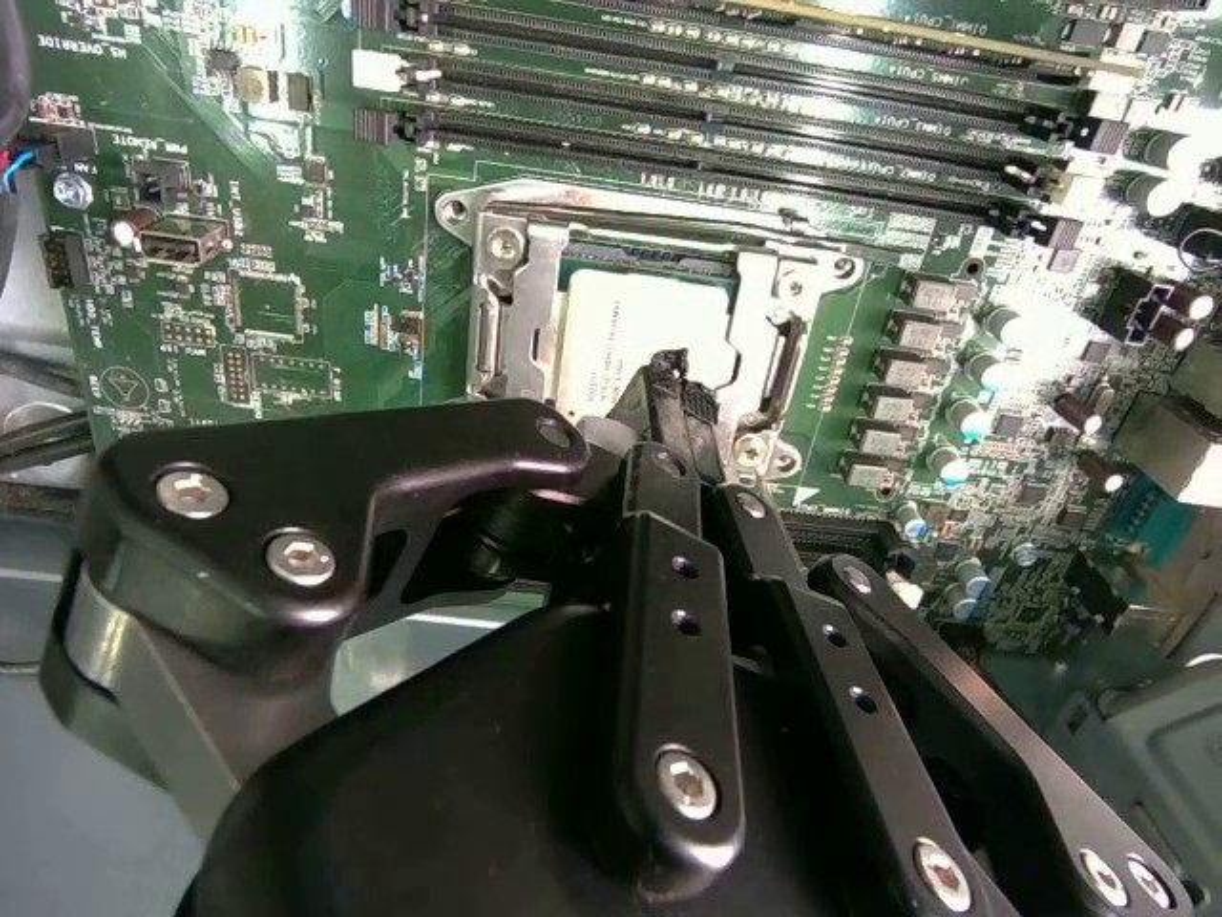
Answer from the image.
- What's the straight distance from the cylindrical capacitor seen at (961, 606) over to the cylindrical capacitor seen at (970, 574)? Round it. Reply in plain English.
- As the crow flies, the cylindrical capacitor seen at (961, 606) to the cylindrical capacitor seen at (970, 574) is 1 cm.
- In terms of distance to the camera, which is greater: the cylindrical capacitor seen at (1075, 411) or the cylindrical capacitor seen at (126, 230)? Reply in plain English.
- Between the cylindrical capacitor seen at (1075, 411) and the cylindrical capacitor seen at (126, 230), the more distant from the lens is the cylindrical capacitor seen at (1075, 411).
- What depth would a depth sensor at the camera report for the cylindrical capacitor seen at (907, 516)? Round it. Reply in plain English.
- From the lens, the cylindrical capacitor seen at (907, 516) is about 22 cm away.
